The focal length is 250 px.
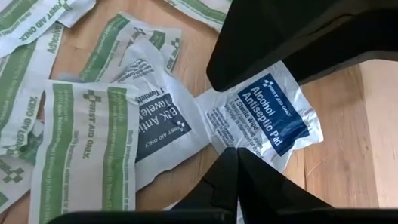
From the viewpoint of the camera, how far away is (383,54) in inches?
3.90

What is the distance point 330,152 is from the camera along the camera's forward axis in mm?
126

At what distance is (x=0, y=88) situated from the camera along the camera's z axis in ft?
0.33

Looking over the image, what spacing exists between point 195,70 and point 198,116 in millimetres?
25

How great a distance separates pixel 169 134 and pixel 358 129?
10.9 centimetres

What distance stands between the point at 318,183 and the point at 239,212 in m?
0.05

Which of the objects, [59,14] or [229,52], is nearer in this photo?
[229,52]

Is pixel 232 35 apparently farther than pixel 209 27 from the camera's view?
No

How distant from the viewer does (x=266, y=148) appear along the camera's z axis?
112 millimetres

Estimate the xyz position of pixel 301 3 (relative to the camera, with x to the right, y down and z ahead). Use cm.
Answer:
(2.8, -2.9, 6.5)

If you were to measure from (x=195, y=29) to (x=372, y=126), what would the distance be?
0.12 meters

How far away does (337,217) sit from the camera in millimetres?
34

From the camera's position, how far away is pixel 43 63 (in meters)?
0.11

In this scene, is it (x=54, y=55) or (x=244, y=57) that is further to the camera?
(x=54, y=55)

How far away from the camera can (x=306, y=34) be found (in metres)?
0.07

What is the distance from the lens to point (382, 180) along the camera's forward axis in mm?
126

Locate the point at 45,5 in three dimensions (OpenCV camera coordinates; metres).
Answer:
(-0.070, -0.049, 0.117)

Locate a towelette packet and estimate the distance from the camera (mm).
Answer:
(159,122), 110 mm
